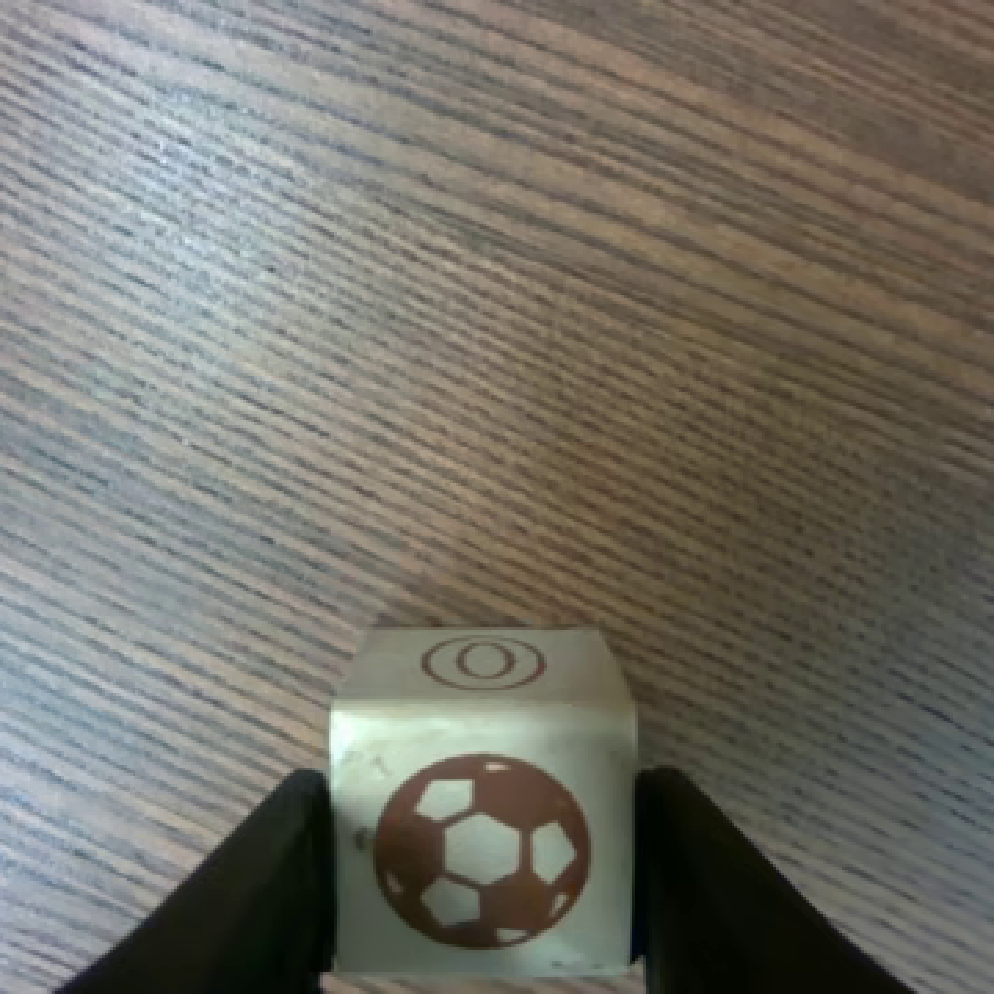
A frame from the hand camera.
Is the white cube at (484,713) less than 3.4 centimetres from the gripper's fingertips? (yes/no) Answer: Yes.
